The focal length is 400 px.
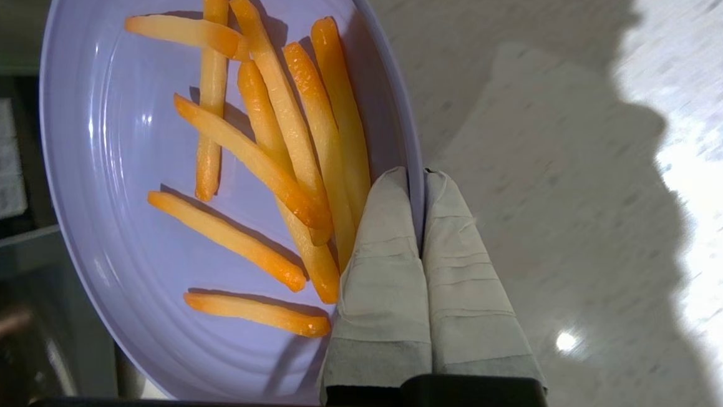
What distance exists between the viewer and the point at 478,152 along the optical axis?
196 mm

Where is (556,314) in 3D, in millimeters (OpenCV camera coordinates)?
(97, 55, 195)

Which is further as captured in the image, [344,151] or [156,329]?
[156,329]

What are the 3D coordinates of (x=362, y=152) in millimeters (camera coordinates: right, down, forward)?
(0, -19, 150)

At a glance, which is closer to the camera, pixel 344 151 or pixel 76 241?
pixel 344 151

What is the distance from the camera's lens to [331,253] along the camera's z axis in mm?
162

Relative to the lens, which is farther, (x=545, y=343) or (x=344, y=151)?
(x=545, y=343)

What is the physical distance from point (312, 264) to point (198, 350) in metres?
0.086

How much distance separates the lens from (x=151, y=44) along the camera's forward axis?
190 mm

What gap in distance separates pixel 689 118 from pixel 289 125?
157mm

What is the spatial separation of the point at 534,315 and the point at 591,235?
0.052m

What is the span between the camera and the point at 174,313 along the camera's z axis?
0.206 m

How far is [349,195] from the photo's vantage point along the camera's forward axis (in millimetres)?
151

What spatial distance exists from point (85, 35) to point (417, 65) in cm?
15.5

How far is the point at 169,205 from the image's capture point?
0.199 meters

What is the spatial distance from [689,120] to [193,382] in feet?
0.800

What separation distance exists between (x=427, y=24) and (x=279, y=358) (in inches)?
6.90

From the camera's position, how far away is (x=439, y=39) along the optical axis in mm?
191

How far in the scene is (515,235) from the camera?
0.647ft

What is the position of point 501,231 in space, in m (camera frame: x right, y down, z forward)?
(0.071, 0.014, 0.201)

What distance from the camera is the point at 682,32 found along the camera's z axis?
0.476ft
